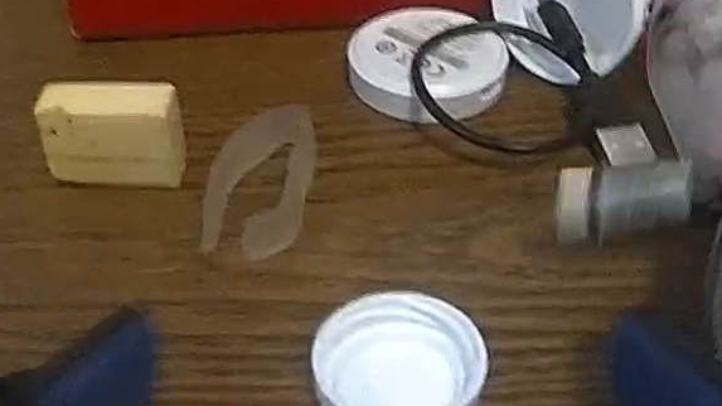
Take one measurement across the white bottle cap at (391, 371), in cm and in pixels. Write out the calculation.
Physical span ~ 3.0 cm
Opposite edges: (313, 371), (485, 371)
Span in pixels = 485 - 313 = 172 px
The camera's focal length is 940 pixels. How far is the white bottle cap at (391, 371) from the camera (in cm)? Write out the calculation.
Distance = focal length * physical span / span in pixels = 940 * 3.0 / 172 = 16.4 cm
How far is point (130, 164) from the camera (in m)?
0.21
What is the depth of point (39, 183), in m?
0.21
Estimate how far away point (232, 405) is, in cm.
16.2
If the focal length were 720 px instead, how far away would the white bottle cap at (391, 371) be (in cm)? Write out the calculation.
Distance = focal length * physical span / span in pixels = 720 * 3.0 / 172 = 12.6 cm
